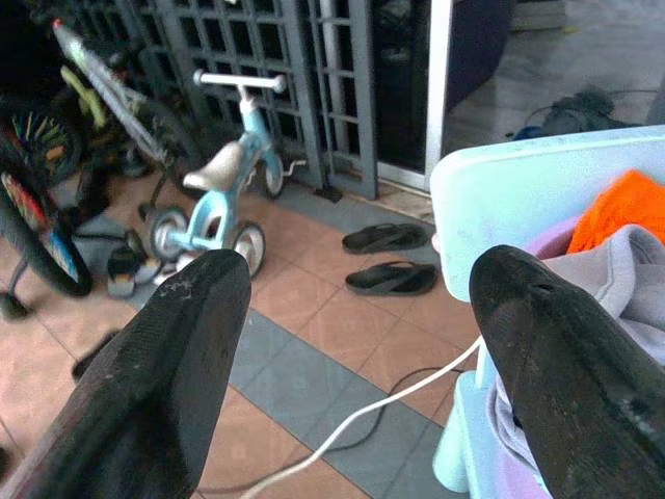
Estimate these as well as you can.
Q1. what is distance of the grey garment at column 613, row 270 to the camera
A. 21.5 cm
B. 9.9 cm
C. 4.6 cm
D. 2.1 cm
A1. A. 21.5 cm

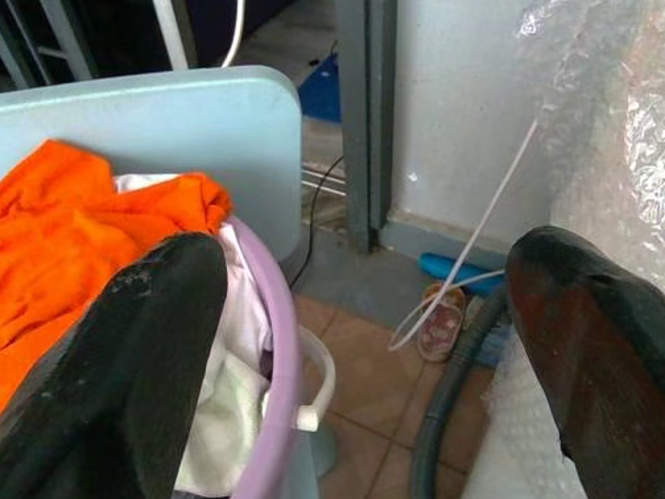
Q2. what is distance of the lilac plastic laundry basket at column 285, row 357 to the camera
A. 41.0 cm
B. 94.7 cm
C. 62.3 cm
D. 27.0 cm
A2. D. 27.0 cm

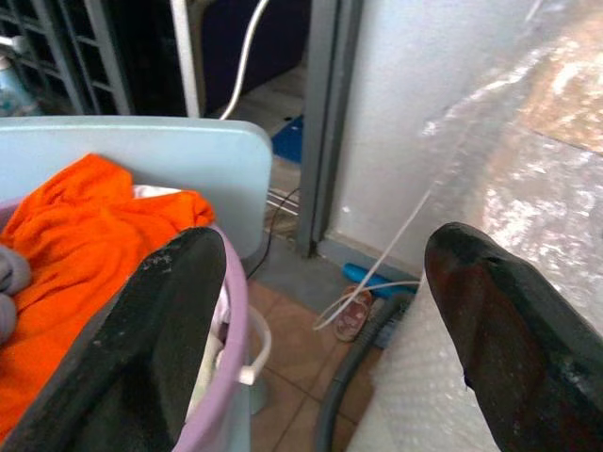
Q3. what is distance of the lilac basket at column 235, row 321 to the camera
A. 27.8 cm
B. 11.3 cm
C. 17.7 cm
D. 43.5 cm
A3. A. 27.8 cm

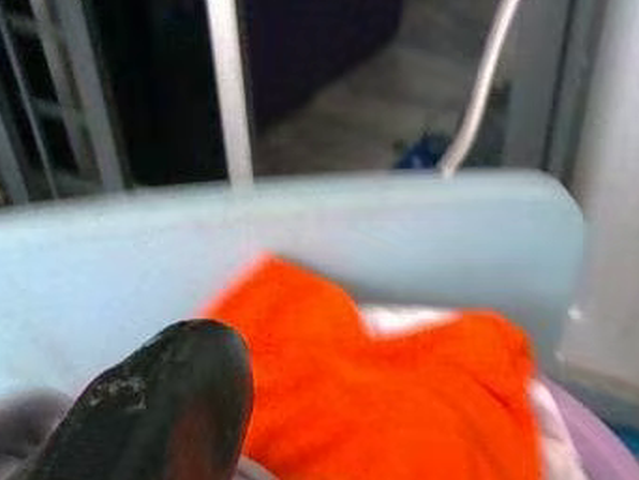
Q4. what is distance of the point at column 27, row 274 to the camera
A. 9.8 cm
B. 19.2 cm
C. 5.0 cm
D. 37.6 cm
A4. D. 37.6 cm

